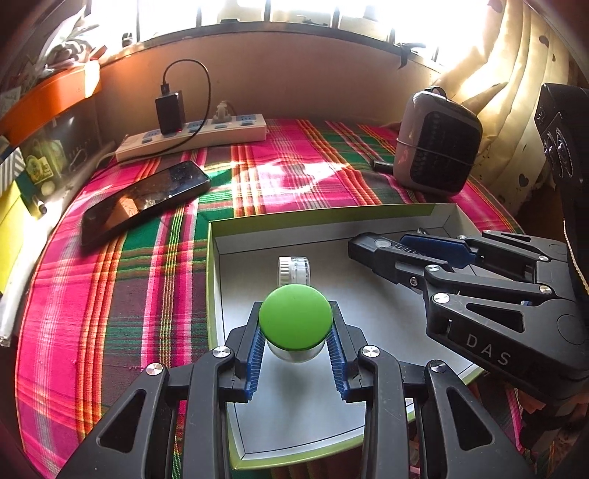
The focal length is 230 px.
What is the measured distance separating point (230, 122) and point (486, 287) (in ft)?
1.231

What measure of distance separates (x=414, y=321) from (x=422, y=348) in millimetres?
22

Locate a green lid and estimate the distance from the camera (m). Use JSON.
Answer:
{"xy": [295, 318], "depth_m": 0.098}

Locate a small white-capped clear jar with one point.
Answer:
(293, 270)

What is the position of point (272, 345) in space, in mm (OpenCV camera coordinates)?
(-10, 42, 95)

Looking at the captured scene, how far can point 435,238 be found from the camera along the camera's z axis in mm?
134

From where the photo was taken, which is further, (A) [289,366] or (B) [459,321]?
(A) [289,366]

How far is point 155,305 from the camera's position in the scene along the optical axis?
0.140 meters

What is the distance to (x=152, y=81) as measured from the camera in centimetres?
30.4

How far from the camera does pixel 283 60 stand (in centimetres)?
33.8

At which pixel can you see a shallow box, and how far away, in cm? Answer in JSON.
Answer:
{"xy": [316, 215], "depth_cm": 16.6}

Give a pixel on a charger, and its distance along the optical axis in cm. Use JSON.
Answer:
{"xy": [191, 137], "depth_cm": 28.6}

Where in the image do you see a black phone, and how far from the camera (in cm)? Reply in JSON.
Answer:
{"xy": [143, 198], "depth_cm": 19.9}

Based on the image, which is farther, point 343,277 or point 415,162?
point 415,162

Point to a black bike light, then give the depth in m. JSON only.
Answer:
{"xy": [371, 247], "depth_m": 0.152}

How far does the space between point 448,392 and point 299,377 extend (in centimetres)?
8.7

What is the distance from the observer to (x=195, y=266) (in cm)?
16.5

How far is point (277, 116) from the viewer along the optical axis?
16.86 inches

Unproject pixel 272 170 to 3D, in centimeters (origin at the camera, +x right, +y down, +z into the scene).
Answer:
(-2.6, -9.7, 26.0)

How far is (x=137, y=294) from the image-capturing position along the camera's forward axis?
0.143m

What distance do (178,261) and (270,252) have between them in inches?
3.00

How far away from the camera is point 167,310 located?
0.139m

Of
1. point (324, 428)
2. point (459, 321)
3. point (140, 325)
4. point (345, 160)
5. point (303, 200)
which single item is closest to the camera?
point (459, 321)
